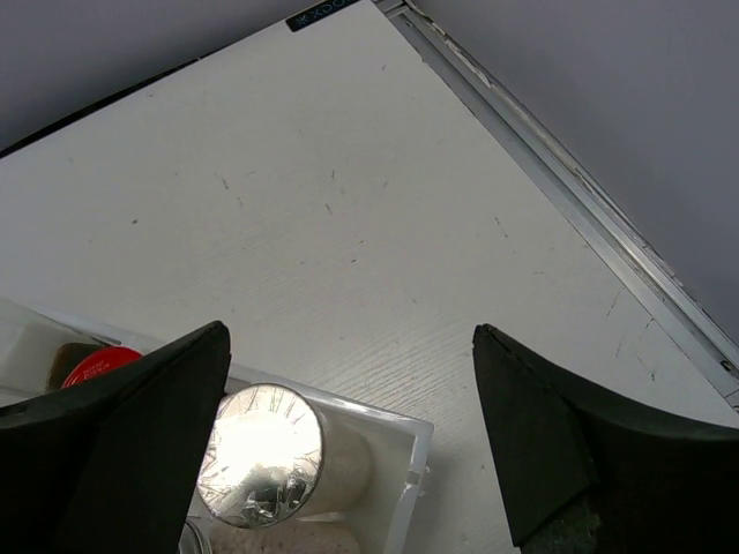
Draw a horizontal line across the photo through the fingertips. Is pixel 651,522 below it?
Yes.
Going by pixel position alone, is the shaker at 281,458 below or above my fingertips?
Below.
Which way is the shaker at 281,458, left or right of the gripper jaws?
Left.
